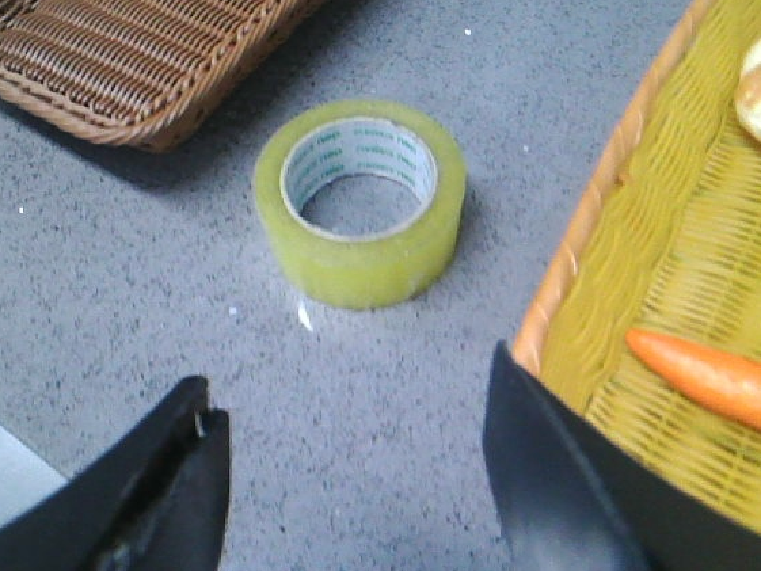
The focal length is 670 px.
**A person facing toward the camera: which side of the orange carrot is the tape on for them, left or right?**
right

**Nudging the orange carrot so it sits further from the image's vertical centre line means moving it which way, right or left?**
right

